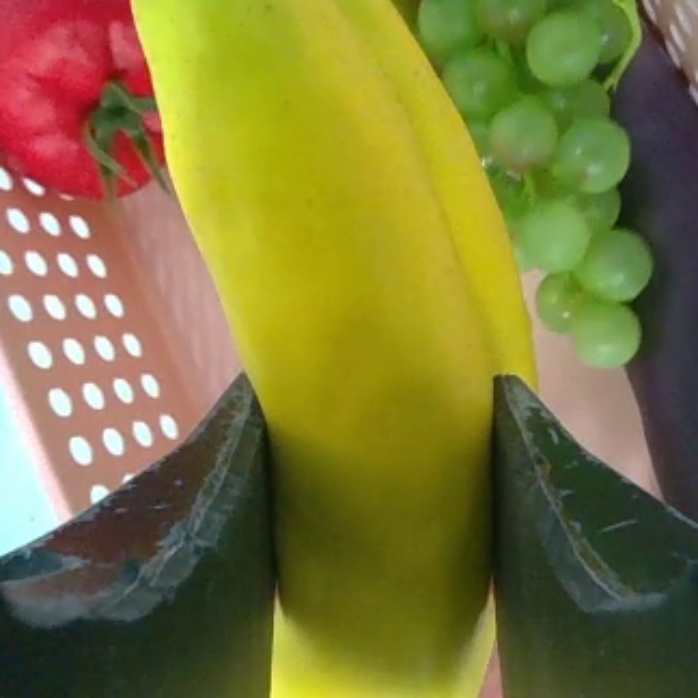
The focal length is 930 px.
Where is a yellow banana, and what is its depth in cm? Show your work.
Position in the image: (300, 171)
Endpoints: (236, 338), (473, 297)
Apparent size = √((473 − 236)² + (338 − 297)²) = 241 px
Real size ≈ 3.0 cm
Depth = focal length × real size / apparent size = 930 × 3.0 / 241 = 11.6 cm
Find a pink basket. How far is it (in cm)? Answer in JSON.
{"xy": [91, 294], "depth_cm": 30.0}
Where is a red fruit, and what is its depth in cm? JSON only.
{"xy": [59, 74], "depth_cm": 26.4}
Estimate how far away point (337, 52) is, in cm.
11.1
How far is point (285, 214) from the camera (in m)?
0.109
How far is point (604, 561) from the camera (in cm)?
7.7
